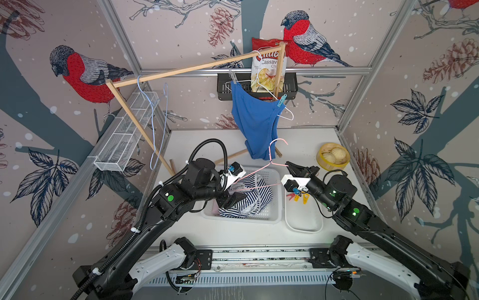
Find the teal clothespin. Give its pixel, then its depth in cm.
(282, 99), 70.8 cm
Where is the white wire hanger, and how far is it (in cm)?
(257, 79), 91.5 cm
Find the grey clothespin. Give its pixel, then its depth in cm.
(235, 79), 81.7 cm
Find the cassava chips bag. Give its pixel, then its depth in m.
(264, 69), 0.871 m
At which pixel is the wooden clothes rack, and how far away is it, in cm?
(111, 84), 53.0 cm
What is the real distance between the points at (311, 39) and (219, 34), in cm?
44.0
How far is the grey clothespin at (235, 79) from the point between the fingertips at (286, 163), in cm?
43.6
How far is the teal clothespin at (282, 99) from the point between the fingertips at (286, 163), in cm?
24.7
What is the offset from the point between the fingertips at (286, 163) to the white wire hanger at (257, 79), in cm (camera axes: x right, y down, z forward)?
-9.1, -39.7, 24.8
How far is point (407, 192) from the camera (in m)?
0.777
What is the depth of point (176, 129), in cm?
126.3
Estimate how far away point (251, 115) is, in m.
0.861
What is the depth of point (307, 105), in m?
1.182
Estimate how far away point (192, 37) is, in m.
0.844
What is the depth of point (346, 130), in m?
1.252
